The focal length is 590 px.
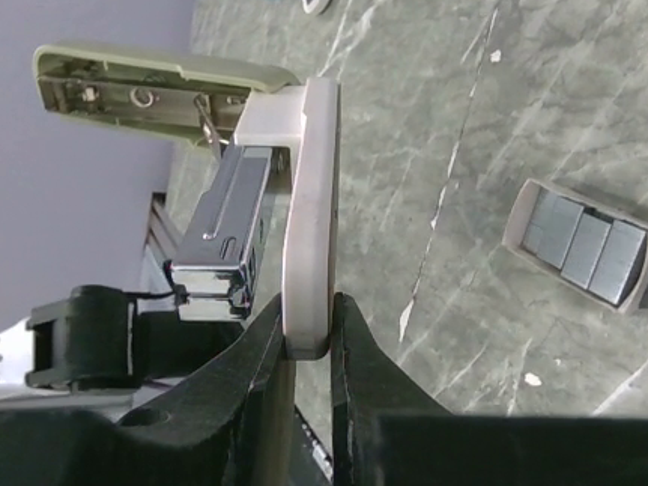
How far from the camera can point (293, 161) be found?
16.2cm

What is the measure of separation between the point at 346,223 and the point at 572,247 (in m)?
0.177

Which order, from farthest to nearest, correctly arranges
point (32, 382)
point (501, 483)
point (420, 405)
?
point (32, 382) → point (420, 405) → point (501, 483)

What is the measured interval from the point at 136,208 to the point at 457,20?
1.935 ft

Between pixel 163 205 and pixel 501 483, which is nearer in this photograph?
pixel 501 483

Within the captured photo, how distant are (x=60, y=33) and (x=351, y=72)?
17.61 inches

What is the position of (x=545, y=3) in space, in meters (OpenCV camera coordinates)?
(0.092, -0.099, 0.241)

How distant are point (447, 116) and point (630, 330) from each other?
137 millimetres

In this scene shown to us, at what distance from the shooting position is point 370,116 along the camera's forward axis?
35.3 cm

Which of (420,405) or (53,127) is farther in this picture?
(53,127)

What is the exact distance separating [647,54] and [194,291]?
0.176m

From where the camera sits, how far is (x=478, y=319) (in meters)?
0.268

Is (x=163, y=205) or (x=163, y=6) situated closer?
(x=163, y=6)

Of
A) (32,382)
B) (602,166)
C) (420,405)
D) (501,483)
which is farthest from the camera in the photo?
(32,382)

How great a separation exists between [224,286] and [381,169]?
22.9cm

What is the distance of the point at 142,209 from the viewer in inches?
31.01

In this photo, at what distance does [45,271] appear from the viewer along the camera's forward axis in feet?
2.505

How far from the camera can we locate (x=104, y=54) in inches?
7.80

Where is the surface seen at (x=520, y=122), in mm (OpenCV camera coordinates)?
(84, -52, 251)

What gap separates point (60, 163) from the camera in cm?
71.9

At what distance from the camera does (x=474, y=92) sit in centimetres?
27.6

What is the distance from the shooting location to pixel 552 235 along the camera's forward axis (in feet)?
0.727

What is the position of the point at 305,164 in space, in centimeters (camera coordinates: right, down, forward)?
(-0.4, -1.9, 14.1)
